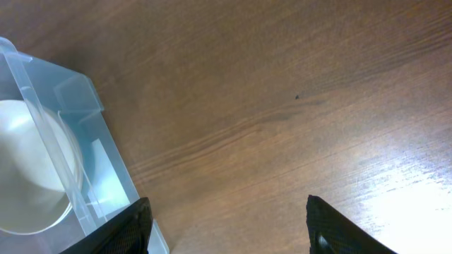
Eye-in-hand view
Q1. The container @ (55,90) sideways from the fingers: how far?
A1. 227 mm to the left, roughly.

Q2. How far away does the container sit from the point where this was shot?
A2. Roughly 304 mm from the viewpoint.

